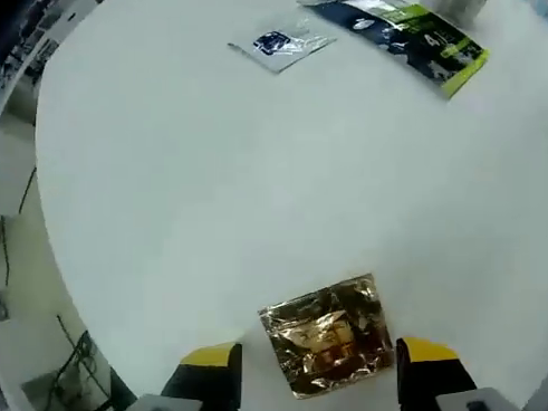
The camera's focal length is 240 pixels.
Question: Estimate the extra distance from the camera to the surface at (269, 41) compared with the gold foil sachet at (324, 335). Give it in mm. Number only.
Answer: 45

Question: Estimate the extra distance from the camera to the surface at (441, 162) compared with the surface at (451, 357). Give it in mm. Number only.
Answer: 56

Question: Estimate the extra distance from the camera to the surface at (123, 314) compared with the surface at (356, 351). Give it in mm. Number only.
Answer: 25

